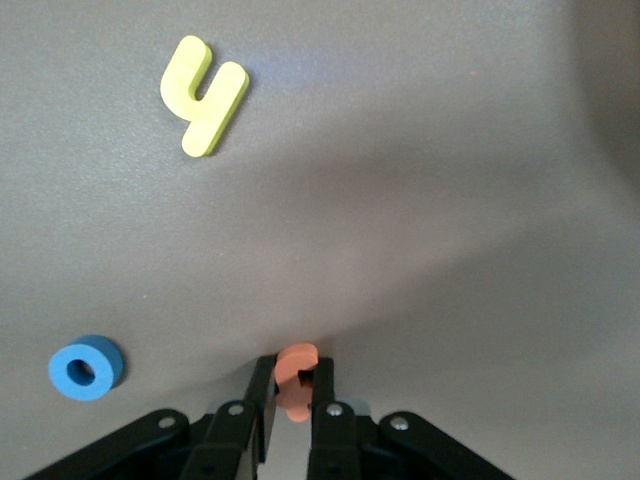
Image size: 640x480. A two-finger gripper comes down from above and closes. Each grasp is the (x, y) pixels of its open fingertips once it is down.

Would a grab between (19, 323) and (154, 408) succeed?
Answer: Yes

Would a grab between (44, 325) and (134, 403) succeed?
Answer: Yes

